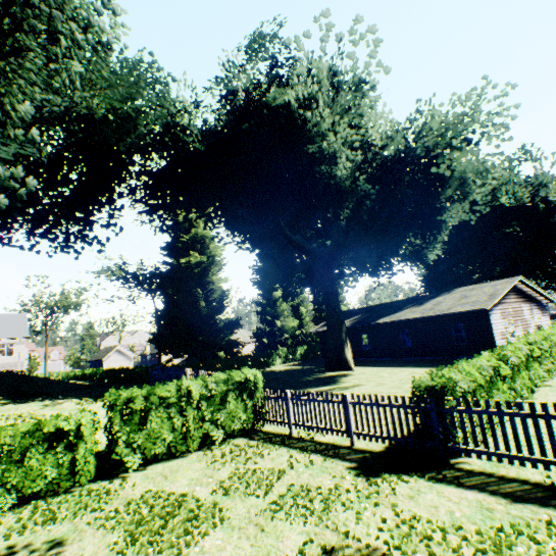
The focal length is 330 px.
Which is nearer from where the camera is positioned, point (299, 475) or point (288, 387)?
point (299, 475)

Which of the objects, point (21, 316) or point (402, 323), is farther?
point (21, 316)

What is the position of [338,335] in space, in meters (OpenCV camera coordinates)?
(5.21, 4.87, 27.76)

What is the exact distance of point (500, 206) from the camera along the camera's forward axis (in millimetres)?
37165

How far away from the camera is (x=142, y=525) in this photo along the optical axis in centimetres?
625

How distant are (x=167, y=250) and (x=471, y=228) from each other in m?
40.1

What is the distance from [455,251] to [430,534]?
44708mm

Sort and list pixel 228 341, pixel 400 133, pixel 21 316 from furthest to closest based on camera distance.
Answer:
pixel 21 316 → pixel 228 341 → pixel 400 133

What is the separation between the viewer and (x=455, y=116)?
1780 centimetres

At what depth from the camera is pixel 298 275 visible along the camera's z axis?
3955cm

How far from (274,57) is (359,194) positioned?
12280mm

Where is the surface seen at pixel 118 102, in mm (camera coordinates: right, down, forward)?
(-8895, -9879, 18665)

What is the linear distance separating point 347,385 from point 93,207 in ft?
72.1

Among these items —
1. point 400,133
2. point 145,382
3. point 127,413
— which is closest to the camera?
point 127,413

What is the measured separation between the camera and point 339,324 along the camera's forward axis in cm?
2796

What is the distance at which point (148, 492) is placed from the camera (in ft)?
25.7

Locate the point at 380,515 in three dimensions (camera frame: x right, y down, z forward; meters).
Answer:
(1.73, 3.99, 5.47)

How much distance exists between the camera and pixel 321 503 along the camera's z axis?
6.21 meters

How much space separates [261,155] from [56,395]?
18710mm

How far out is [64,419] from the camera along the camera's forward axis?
9.36 m

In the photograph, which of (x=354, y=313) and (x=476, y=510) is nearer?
(x=476, y=510)

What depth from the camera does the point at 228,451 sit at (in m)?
9.99

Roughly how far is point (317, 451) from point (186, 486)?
3379 mm
